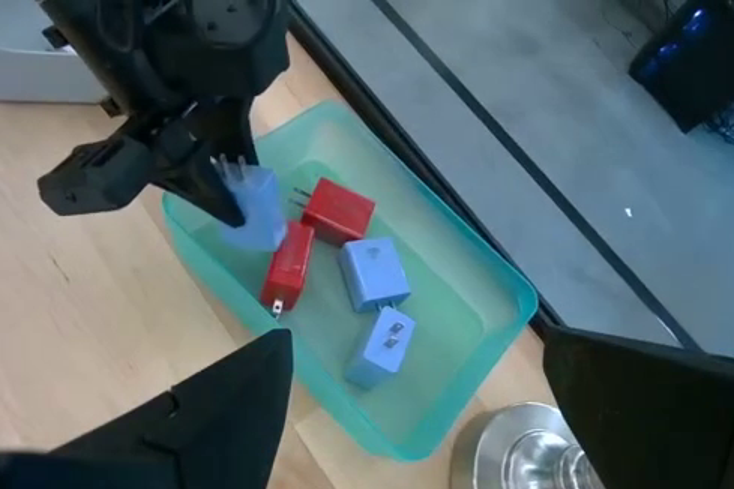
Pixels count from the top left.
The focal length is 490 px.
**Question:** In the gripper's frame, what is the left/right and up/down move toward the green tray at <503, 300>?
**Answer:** 9.9 cm to the right; 12.4 cm down

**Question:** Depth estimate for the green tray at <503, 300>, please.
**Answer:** 43.3 cm

